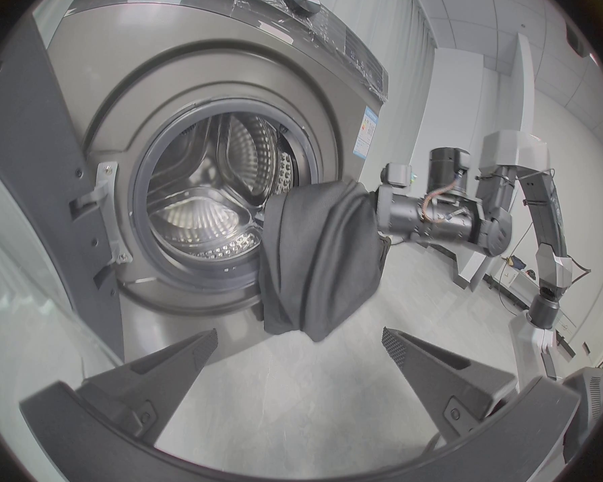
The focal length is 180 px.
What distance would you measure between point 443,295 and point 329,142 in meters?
1.49

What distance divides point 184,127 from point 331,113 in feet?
0.80

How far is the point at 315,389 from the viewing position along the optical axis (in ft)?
1.41

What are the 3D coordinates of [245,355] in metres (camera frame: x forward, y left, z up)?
(0.474, 0.176, -0.362)

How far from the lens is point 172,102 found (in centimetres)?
13.4

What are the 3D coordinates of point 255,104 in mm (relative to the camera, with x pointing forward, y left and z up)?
(191, 60, 180)

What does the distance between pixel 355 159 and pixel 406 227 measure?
245mm

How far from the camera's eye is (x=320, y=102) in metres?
0.25

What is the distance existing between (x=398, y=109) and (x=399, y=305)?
173.2 cm

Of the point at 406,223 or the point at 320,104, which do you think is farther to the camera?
the point at 320,104

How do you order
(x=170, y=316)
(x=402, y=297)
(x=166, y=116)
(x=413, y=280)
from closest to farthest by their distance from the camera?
(x=166, y=116) < (x=170, y=316) < (x=402, y=297) < (x=413, y=280)

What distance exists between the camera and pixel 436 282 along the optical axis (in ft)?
4.23

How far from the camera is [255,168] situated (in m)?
0.55

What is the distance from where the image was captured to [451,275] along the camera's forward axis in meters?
1.54

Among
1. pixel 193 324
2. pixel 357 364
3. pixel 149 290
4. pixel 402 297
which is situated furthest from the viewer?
pixel 402 297

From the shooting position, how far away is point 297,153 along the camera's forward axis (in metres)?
0.30

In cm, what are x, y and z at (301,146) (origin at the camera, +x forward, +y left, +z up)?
(27.6, -0.1, 16.1)

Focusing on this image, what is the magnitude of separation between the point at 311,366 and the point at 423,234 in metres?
0.53

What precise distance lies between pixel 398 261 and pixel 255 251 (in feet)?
4.76

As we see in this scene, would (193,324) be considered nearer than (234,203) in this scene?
Yes

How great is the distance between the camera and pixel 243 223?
24.29 inches

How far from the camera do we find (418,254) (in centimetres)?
181.0

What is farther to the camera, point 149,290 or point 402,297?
point 402,297
